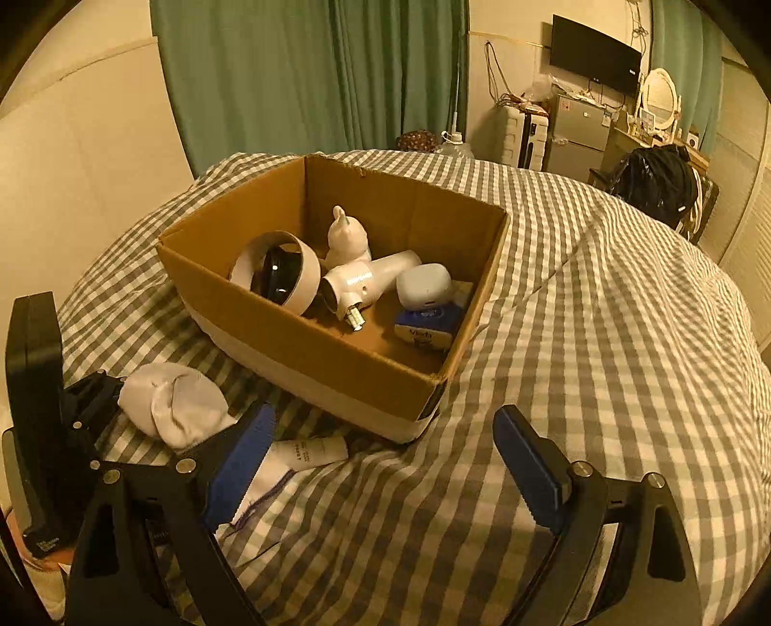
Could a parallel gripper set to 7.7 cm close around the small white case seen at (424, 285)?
yes
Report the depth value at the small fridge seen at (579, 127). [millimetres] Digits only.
1214
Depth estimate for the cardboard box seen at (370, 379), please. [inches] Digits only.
5.2
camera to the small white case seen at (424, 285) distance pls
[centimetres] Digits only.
24.3
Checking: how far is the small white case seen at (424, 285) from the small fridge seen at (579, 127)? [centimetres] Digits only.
189.2
